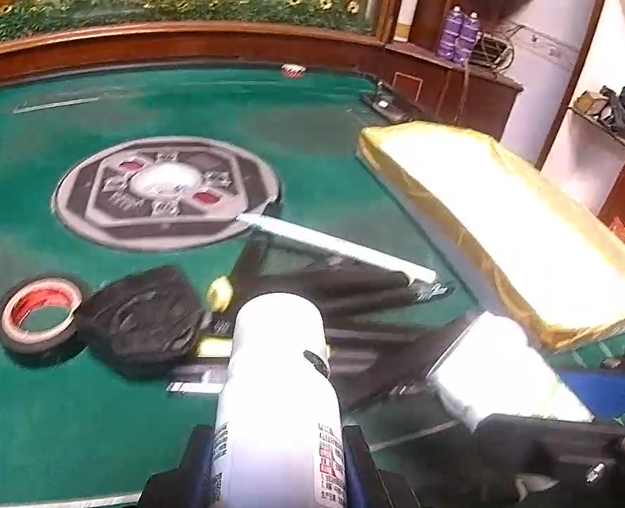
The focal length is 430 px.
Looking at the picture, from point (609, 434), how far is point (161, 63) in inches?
29.86

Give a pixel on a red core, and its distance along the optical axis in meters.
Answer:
(40, 318), 0.213 meters

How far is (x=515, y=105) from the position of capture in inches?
63.36

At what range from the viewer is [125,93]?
1.751 ft

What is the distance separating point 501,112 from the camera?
5.260ft

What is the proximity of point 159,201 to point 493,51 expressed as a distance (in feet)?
5.434

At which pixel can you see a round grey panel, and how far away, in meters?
[166, 189], 0.342 meters

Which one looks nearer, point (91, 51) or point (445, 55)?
point (91, 51)

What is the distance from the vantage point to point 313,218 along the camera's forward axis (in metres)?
0.345

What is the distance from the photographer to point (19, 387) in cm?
17.6

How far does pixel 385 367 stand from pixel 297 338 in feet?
0.347

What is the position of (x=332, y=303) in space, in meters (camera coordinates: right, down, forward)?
(0.011, 0.028, 0.246)

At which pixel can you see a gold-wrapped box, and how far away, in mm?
(498, 227), 374 mm

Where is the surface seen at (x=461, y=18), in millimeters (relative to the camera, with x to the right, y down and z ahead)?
(557, -887, 1355)

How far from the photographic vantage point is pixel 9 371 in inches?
7.13

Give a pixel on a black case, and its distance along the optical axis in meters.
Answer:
[145, 325], 0.184 meters

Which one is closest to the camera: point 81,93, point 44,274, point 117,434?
point 117,434

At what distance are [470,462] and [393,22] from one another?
158.9 cm

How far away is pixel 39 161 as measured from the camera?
35.9 cm

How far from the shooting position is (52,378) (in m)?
0.185

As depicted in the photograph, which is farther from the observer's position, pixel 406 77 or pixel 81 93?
pixel 406 77
